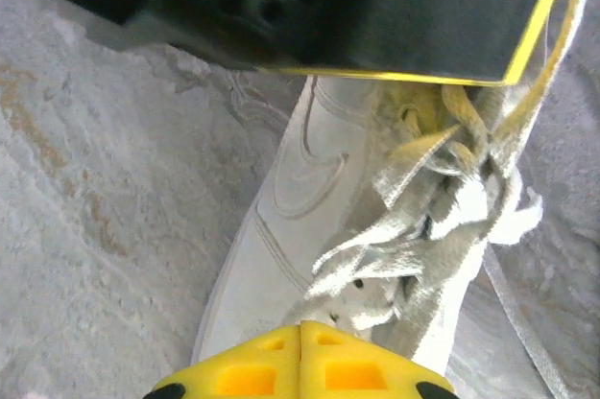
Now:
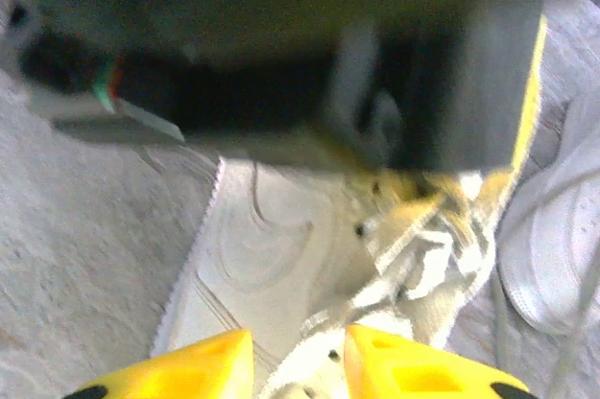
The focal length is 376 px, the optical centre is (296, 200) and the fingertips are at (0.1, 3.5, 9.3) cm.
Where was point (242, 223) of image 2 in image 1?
[293, 158]
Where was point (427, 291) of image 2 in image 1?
[446, 229]
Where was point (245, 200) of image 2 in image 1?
[297, 137]
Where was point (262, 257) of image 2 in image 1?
[305, 188]
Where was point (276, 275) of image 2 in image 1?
[314, 204]
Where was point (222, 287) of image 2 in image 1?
[271, 216]
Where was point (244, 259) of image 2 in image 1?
[290, 190]
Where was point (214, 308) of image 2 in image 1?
[263, 234]
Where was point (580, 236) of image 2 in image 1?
out of view
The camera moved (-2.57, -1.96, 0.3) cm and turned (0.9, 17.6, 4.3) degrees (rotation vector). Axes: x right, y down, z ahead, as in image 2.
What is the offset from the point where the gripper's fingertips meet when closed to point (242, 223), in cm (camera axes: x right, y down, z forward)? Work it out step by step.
In image 1: (293, 158)
Lens distortion: small
With the camera's turn undone = (293, 158) rotated by (-0.9, -17.6, -4.3) degrees = (170, 167)
Disparity in x = 170 - 242 = -72 px
Pixels from centre = 170 - 296 = -126 px
Depth = (focal length * move right - pixels from centre * move ahead) / disparity = (376 * (-2.57) - (-126) * 0.3) / (-72) = (-966.32 - (-37.8)) / (-72) = -928.52 / (-72) = 12.9 cm
Right of the camera = (x - centre x) * depth / focal length = (242 - 296) * 12.9 / 376 = -1.9 cm
Down from the camera = (y - centre y) * depth / focal length = (223 - 200) * 12.9 / 376 = 0.8 cm
Offset = (right, down, depth) - fingertips = (-1.9, 0.8, 12.9) - (0.1, 3.5, 9.3) = (-2.0, -2.7, 3.6) cm
Is that point where the fingertips would close? no
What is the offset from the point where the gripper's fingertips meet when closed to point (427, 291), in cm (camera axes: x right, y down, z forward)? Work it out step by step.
In image 1: (446, 229)
Lens distortion: small
With the camera's turn undone = (446, 229) rotated by (-0.9, -17.6, -4.3) degrees = (325, 226)
Disparity in x = 325 - 427 = -102 px
Pixels from centre = 325 - 296 = 29 px
Depth = (focal length * move right - pixels from centre * move ahead) / disparity = (376 * (-2.57) - 29 * 0.3) / (-102) = (-966.32 - 8.7) / (-102) = -975.02 / (-102) = 9.6 cm
Right of the camera = (x - centre x) * depth / focal length = (427 - 296) * 9.6 / 376 = 3.3 cm
Down from the camera = (y - centre y) * depth / focal length = (291 - 200) * 9.6 / 376 = 2.3 cm
Offset = (right, down, depth) - fingertips = (3.3, 2.3, 9.6) - (0.1, 3.5, 9.3) = (3.2, -1.2, 0.3) cm
Is that point where the fingertips would close? maybe
